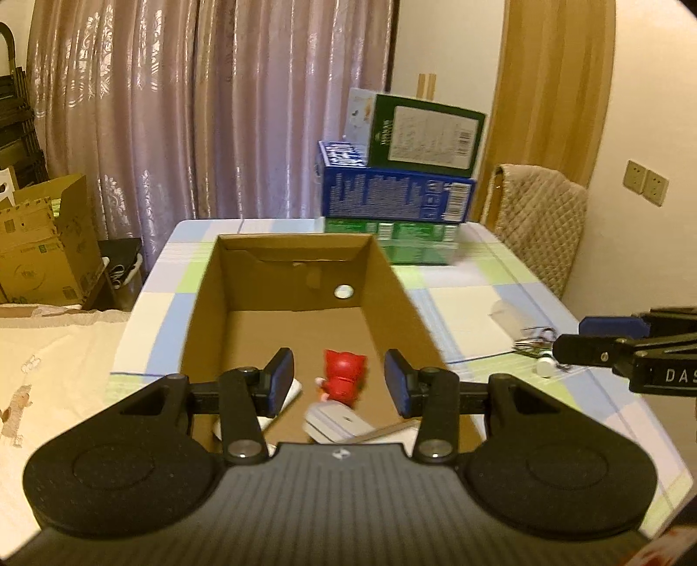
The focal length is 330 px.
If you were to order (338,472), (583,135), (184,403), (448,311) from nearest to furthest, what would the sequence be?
(338,472)
(184,403)
(448,311)
(583,135)

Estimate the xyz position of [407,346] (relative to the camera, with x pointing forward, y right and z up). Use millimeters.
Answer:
(329, 69, -73)

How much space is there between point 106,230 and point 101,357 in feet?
3.72

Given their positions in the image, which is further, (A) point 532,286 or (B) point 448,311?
(A) point 532,286

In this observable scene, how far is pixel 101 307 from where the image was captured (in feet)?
3.39

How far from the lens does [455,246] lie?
617 mm

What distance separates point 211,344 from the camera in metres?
0.34

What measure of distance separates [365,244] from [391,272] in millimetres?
84

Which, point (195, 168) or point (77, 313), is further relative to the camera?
point (195, 168)

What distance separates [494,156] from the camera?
75.3 centimetres

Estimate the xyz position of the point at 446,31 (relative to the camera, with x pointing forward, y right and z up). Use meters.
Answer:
(0.809, 0.347, 0.812)

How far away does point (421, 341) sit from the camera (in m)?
0.30

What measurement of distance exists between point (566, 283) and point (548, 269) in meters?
0.21

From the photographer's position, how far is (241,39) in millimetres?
1083

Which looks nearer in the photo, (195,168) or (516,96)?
(516,96)

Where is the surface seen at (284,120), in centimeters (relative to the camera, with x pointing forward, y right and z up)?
(134.7, -25.8, 71.0)

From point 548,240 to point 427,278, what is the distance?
55.2 centimetres

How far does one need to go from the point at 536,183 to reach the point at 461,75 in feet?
1.27

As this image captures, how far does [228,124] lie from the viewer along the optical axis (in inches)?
50.70

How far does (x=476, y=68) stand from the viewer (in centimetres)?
71.0

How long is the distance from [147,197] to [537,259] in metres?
1.71

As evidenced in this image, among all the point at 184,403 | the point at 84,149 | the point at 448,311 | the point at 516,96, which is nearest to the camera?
the point at 184,403

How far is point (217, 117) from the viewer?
4.097 ft
